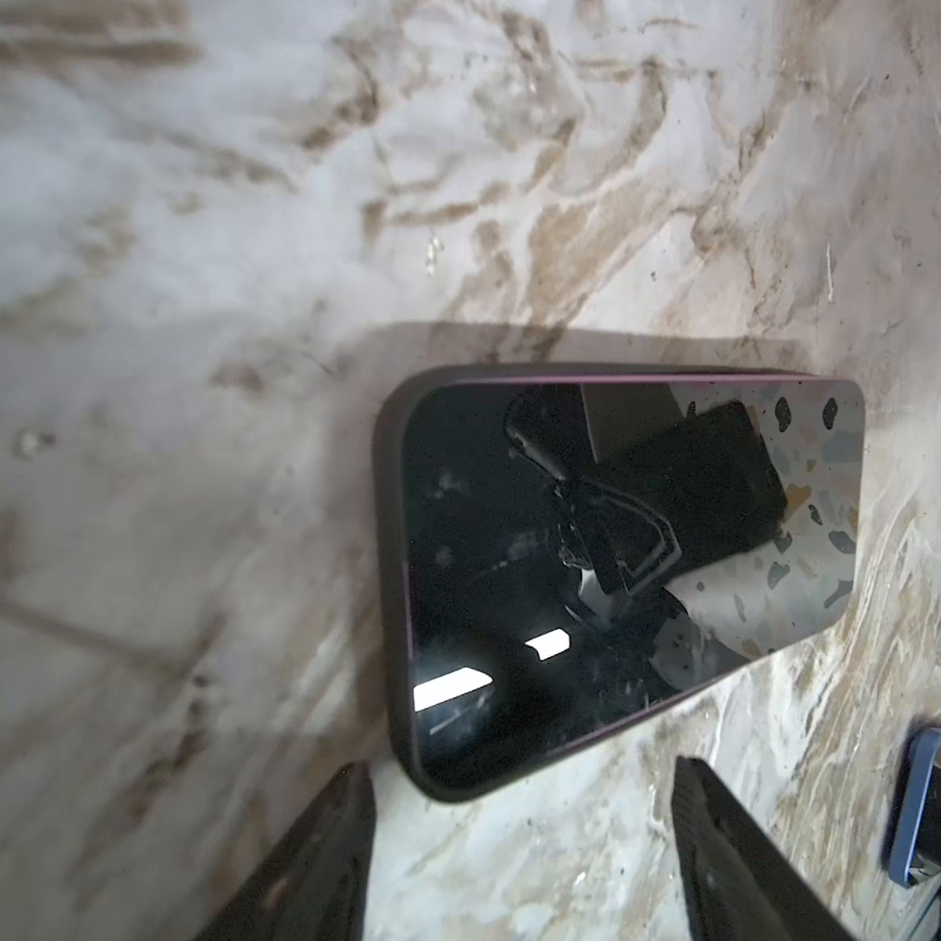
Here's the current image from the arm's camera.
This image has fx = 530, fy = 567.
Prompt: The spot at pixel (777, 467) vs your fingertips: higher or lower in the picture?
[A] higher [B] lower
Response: [A]

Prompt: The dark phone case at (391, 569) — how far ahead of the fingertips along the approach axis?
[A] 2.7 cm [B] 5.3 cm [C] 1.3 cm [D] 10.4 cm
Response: [C]

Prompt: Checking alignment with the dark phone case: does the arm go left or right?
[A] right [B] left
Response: [B]

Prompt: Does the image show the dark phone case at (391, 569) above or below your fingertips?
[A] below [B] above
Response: [B]

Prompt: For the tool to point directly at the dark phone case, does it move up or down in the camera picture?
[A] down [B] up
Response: [B]

